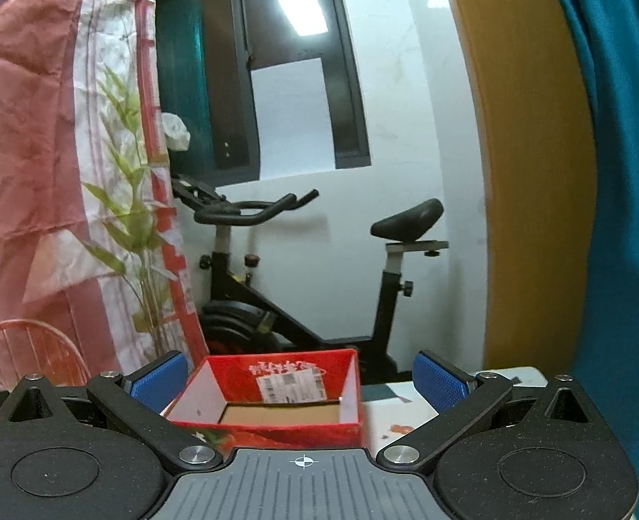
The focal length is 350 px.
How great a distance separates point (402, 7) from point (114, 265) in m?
1.38

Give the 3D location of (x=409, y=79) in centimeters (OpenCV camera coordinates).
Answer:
(35.0, -69.1, 117.9)

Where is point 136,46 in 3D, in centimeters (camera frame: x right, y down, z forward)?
(-54.0, -65.3, 79.9)

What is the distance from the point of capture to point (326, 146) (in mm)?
1419

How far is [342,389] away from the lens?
2.117 feet

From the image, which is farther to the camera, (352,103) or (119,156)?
(352,103)

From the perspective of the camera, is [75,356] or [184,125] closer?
[75,356]

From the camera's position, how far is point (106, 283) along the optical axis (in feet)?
2.30

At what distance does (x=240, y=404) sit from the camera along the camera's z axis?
2.200 feet

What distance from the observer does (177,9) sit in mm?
1409

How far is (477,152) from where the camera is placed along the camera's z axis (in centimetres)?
76.1

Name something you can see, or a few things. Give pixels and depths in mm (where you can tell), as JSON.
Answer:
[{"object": "teal curtain", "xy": [632, 224]}, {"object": "box", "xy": [269, 402], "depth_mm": 662}]

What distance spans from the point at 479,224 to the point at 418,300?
1.903 ft

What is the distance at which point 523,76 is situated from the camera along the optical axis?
0.60m

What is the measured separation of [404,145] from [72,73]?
1118 mm

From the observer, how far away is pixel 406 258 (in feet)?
4.41

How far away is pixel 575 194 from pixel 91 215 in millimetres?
1111
